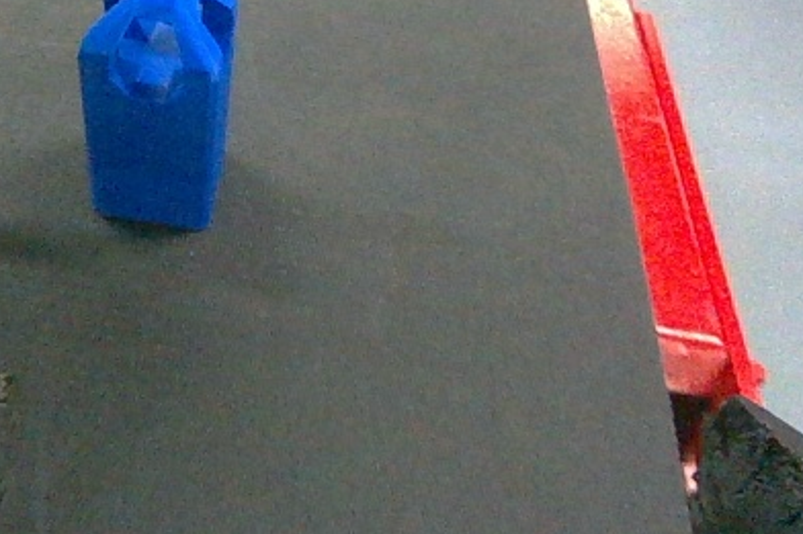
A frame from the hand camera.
### Quick one: fingertip distance to the red strip near (631,89)?
37.4 cm.

